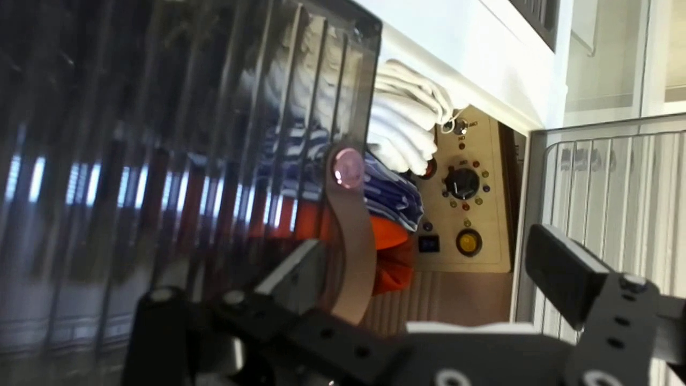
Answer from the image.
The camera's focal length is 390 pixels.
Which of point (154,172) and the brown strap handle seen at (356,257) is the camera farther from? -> The brown strap handle seen at (356,257).
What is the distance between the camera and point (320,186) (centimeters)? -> 15.4 centimeters.
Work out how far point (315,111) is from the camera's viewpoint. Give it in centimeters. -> 15.6 centimeters.
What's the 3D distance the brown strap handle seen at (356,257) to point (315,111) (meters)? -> 0.060 meters.
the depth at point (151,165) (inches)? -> 4.7 inches.
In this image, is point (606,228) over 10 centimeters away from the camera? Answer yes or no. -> Yes.
